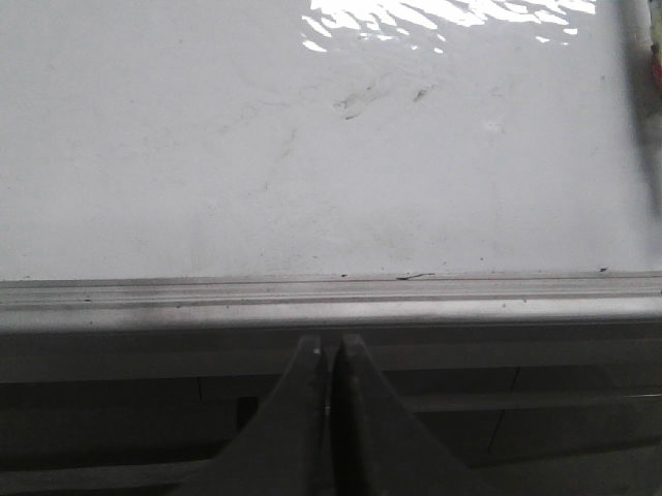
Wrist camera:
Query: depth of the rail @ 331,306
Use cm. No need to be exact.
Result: Around 19 cm.
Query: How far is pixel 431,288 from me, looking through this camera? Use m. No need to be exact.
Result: Looks like 0.20 m.
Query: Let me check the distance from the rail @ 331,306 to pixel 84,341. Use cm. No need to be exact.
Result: I'd say 9 cm.
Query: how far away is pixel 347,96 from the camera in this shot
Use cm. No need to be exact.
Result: 21 cm from the camera.
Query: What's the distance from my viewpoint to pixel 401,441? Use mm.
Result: Around 73 mm.
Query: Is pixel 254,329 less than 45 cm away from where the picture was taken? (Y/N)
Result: Y.
